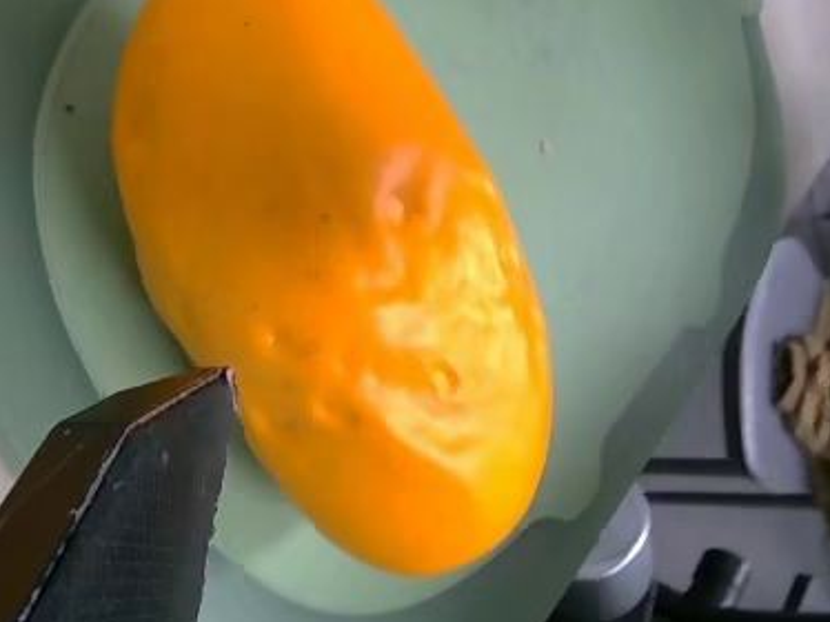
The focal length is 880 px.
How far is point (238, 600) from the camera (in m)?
0.158
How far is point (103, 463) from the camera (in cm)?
7.1
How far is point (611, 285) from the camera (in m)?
0.257
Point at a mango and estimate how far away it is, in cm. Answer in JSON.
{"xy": [331, 241], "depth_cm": 11.8}
